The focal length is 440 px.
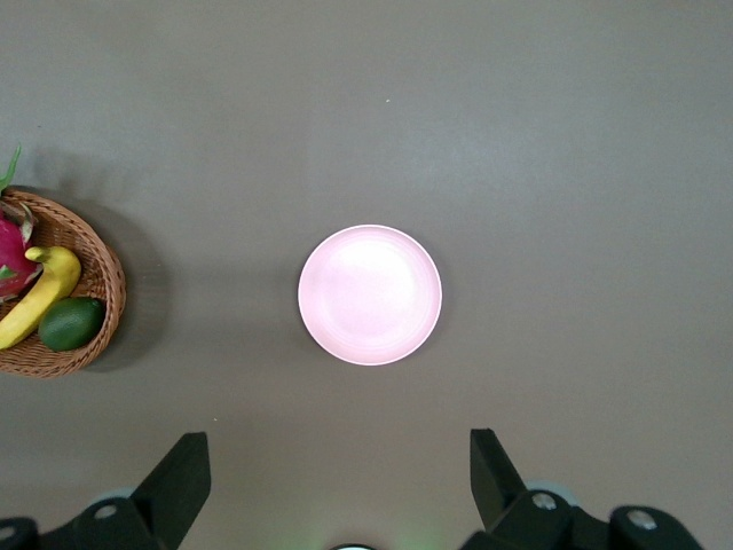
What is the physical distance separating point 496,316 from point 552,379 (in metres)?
0.128

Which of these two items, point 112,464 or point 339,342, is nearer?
point 339,342

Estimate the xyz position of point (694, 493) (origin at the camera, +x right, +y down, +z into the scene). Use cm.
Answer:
(49.4, 32.8, 66.7)

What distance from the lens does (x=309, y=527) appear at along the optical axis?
697 millimetres

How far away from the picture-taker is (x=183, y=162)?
61.2cm

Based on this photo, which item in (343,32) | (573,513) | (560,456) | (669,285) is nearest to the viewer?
(573,513)

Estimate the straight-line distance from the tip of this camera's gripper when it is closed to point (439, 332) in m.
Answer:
0.489

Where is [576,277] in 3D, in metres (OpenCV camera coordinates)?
(0.291, 0.001, 0.620)

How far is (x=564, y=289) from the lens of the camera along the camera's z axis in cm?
62.3

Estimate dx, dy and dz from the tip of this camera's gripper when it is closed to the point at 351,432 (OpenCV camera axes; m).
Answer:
(-0.017, 0.175, 0.505)

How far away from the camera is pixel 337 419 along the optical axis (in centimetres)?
66.6

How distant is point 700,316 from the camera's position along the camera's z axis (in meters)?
0.623

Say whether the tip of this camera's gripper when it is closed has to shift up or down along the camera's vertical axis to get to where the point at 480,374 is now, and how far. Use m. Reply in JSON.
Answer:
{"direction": "down", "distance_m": 0.082}

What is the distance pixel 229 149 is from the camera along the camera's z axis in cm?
60.8

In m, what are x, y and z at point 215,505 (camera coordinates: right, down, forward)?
(-0.243, 0.363, 0.696)

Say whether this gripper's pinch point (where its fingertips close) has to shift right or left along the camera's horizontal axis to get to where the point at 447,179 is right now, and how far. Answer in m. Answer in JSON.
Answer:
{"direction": "right", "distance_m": 0.117}

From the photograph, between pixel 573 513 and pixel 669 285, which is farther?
pixel 669 285

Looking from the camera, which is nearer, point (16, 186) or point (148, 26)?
point (148, 26)

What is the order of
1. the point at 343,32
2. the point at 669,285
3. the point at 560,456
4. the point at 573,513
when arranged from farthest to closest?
1. the point at 560,456
2. the point at 669,285
3. the point at 343,32
4. the point at 573,513

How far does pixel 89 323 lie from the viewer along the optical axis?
0.594 metres

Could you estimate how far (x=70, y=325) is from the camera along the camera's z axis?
58.3 centimetres

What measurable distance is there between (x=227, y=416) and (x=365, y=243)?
0.338 m

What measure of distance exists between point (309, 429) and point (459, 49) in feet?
1.887

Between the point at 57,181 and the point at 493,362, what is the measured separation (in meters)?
0.673

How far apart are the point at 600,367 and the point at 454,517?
0.321 metres

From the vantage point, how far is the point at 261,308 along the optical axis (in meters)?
0.642

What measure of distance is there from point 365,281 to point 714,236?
1.590 ft
